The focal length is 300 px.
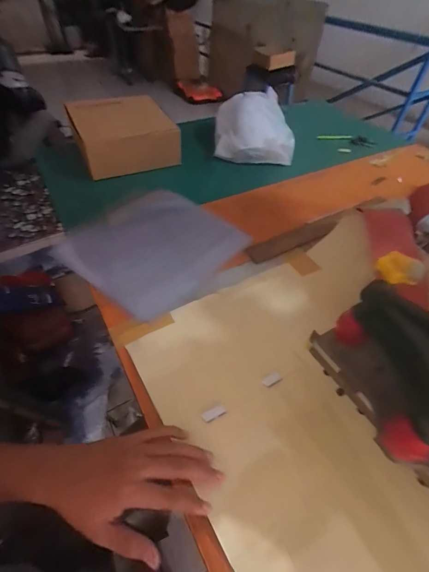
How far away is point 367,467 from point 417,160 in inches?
39.00

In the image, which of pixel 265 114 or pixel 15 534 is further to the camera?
pixel 265 114

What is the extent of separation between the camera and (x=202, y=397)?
0.410m

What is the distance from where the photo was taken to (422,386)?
0.272 m

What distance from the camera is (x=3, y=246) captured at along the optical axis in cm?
185.6

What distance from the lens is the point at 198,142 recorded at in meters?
0.931

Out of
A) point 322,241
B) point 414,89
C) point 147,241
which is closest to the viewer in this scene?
point 322,241

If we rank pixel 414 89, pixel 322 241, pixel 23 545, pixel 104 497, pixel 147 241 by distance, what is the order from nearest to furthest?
1. pixel 104 497
2. pixel 23 545
3. pixel 322 241
4. pixel 147 241
5. pixel 414 89

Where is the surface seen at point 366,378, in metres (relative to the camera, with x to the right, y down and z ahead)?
(0.170, 0.103, 0.332)

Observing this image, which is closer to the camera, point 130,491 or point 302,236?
point 130,491

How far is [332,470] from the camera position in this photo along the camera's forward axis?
1.256ft

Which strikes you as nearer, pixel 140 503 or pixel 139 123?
pixel 140 503

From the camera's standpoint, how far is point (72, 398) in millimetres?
1263

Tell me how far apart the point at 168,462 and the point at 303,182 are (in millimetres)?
754

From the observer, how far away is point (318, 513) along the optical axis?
13.73 inches

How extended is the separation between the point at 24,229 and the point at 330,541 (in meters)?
2.180

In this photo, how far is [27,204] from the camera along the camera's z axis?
2086 millimetres

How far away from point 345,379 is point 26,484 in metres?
0.369

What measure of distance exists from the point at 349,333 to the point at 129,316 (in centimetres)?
34.7

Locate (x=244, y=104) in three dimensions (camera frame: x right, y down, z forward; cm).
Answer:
(9.2, -55.2, 90.3)

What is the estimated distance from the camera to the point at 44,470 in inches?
12.20

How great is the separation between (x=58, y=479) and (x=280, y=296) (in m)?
0.417

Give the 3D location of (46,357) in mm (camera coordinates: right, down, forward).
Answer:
(-745, 317, 1319)
